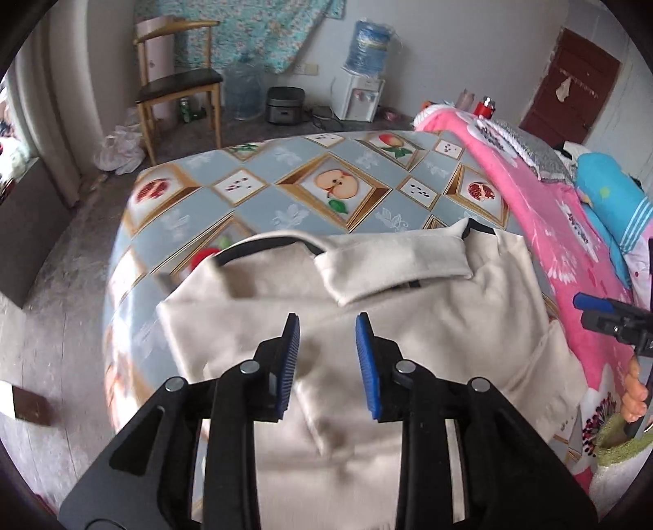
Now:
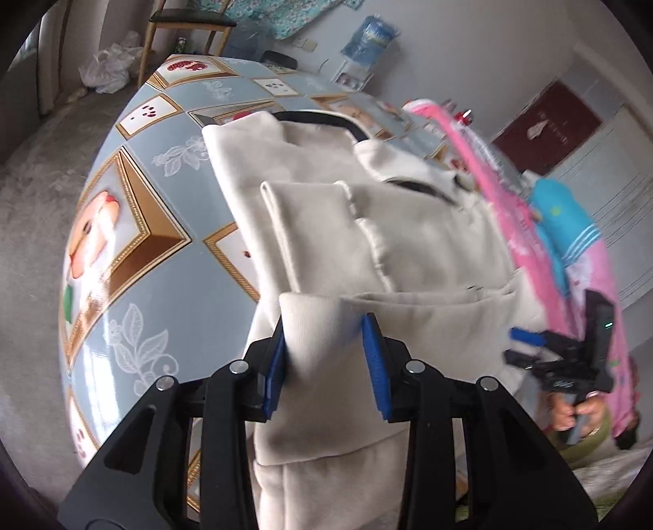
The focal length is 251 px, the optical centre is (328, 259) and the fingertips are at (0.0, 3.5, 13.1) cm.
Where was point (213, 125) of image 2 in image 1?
[165, 298]
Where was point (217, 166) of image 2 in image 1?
[174, 349]
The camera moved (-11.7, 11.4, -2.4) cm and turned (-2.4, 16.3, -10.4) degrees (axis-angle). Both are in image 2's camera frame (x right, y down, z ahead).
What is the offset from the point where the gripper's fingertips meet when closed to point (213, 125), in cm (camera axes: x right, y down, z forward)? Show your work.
Same point in image 1: (165, 298)
Lens distortion: too large to triangulate
Depth by eye ≈ 17.5 cm
Right of the camera ≈ -9.7 cm
Down from the camera ≈ -11.4 cm
Offset = (right, down, depth) - fingertips = (-9.7, -11.4, 17.5) - (0.0, 3.5, 13.1) = (-9.7, -14.9, 4.4) cm
If I closed now, would that point be between the fingertips? no
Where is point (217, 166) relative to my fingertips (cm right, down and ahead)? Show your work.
Same point in image 1: (174, 349)
Lens distortion: too large to triangulate
Depth by eye ≈ 16.5 cm
Right of the camera ≈ -8.2 cm
Down from the camera ≈ -6.9 cm
Offset = (right, down, depth) - fingertips = (-8.2, -6.9, 16.5) - (0.0, 3.5, 13.1) = (-8.2, -10.4, 3.4) cm
If I closed now, would that point be between the fingertips? no
